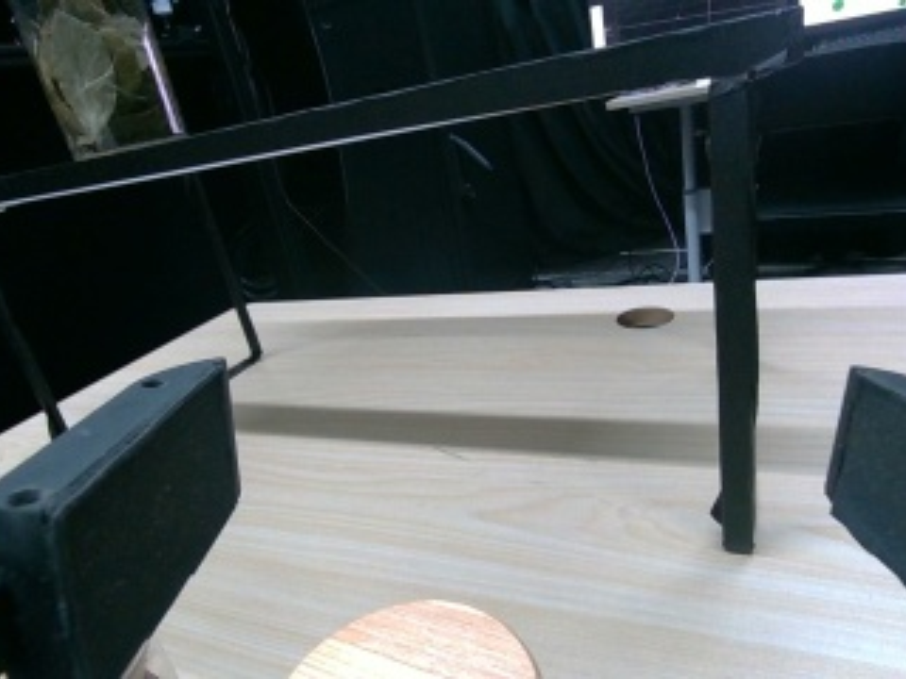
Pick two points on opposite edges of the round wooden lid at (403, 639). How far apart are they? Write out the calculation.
Actual size ~ 5.3 cm
Edges: (324, 639), (519, 639)
Size in the image = 519 - 324 = 195 px
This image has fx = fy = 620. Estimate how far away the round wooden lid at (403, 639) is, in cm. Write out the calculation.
Distance = focal length * actual size / size in the image = 620 * 5.3 / 195 = 16.9 cm
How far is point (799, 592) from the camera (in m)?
0.251
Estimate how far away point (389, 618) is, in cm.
16.7
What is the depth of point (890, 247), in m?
2.034
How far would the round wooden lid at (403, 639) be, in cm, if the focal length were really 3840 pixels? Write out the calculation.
Distance = focal length * actual size / size in the image = 3840 * 5.3 / 195 = 104.4 cm
